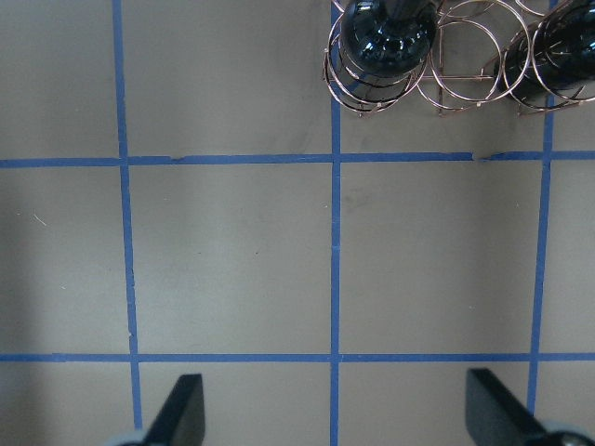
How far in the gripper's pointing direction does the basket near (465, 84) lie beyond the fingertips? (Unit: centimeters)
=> Around 33.2 centimeters.
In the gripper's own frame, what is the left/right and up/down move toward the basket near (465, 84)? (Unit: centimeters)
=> Right by 17.0 centimeters / up by 18.2 centimeters.
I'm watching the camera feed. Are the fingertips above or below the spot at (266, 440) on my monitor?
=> Above.
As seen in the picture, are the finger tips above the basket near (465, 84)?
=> No.
